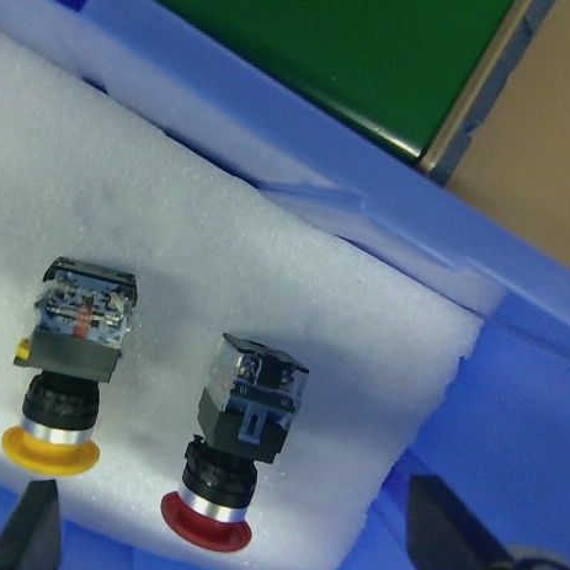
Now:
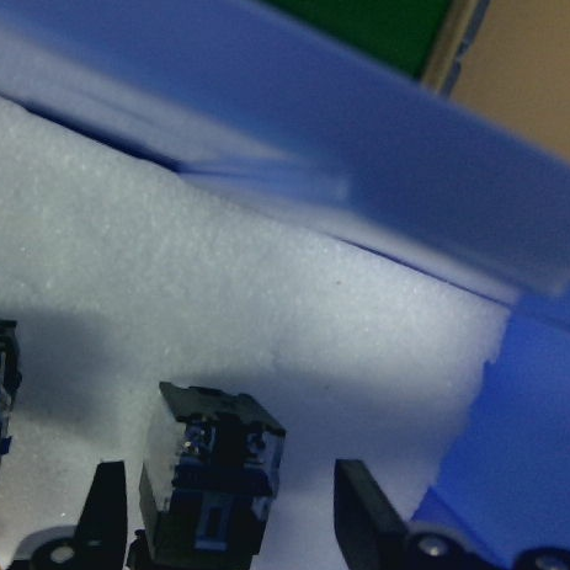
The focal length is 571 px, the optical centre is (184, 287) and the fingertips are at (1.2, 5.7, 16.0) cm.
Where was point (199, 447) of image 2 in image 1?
[249, 372]
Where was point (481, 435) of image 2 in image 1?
[454, 411]
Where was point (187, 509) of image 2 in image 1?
[237, 412]
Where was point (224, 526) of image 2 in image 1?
[259, 428]
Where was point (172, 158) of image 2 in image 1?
[255, 178]
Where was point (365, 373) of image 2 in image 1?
[370, 351]
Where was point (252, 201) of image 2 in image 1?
[306, 214]
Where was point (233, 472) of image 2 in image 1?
[270, 392]
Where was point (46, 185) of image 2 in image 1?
[169, 185]
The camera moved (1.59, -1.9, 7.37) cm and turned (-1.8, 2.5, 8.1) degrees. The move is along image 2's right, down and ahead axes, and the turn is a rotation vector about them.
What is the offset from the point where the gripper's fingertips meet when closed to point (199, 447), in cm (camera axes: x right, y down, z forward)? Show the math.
Same point in image 1: (249, 372)
Lens distortion: small
Without the rotation = (249, 372) rotated by (1.8, -2.5, -8.1) degrees = (234, 345)
Shift in y = 345 − 447 = -102 px
Pixels from centre = 345 − 287 = 58 px
Depth = (focal length × move down − pixels from centre × move ahead) ÷ shift = (571 × (-1.9) − 58 × 7.37) ÷ (-102) = (-1084.9 − 427.46) ÷ (-102) = -1512.36 ÷ (-102) = 14.8 cm
Right of the camera = (x − centre x) × depth ÷ focal length = (199 − 184) × 14.8 ÷ 571 = 0.4 cm
Down from the camera = (y − centre y) × depth ÷ focal length = (447 − 287) × 14.8 ÷ 571 = 4.1 cm
From the fingertips = (right, down, depth) − fingertips = (0.4, 4.1, 14.8) − (1.2, 5.7, 16.0) = (-0.8, -1.6, -1.2) cm
Between the fingers? maybe
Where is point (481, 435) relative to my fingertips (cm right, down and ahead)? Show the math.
Same point in image 1: (454, 411)
Lens distortion: small
Without the rotation = (454, 411) rotated by (1.8, -2.5, -8.1) degrees = (436, 354)
Shift in y = 354 − 435 = -81 px
Pixels from centre = 354 − 287 = 67 px
Depth = (focal length × move down − pixels from centre × move ahead) ÷ shift = (571 × (-1.9) − 67 × 7.37) ÷ (-81) = (-1084.9 − 493.79) ÷ (-81) = -1578.69 ÷ (-81) = 19.5 cm
Right of the camera = (x − centre x) × depth ÷ focal length = (481 − 184) × 19.5 ÷ 571 = 10.1 cm
Down from the camera = (y − centre y) × depth ÷ focal length = (435 − 287) × 19.5 ÷ 571 = 5.1 cm
From the fingertips = (right, down, depth) − fingertips = (10.1, 5.1, 19.5) − (1.2, 5.7, 16.0) = (8.9, -0.6, 3.5) cm
Between the fingers? no
